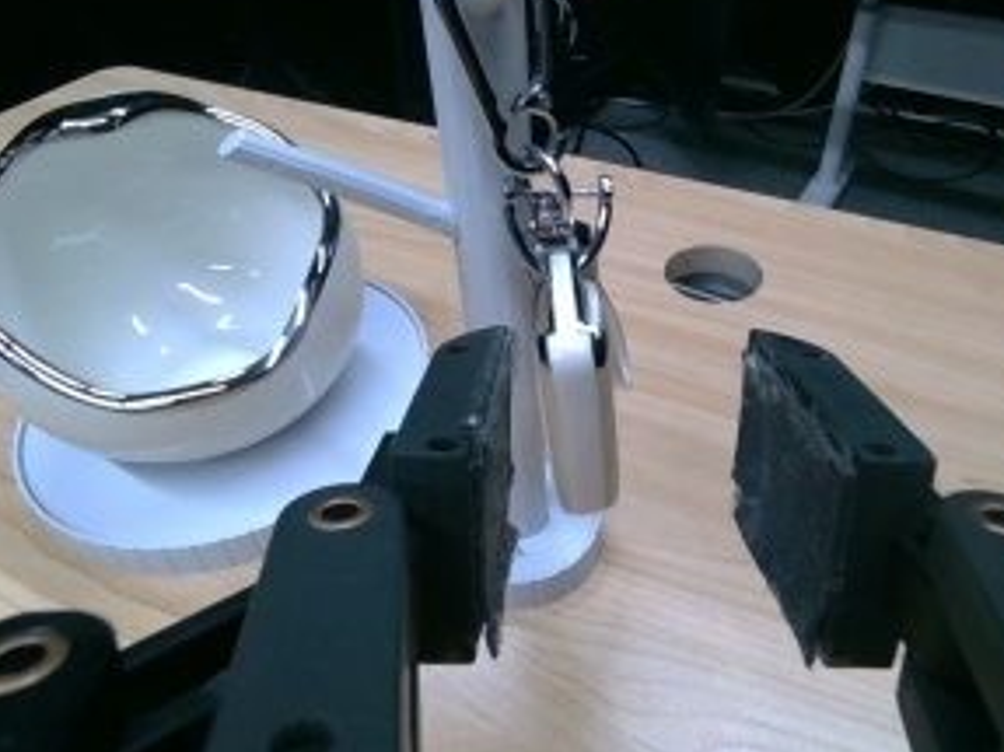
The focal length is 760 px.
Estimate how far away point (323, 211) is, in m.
0.271
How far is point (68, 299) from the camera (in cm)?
28.1
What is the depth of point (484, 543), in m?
0.079
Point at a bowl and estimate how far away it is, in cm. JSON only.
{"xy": [152, 267], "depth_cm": 30.8}
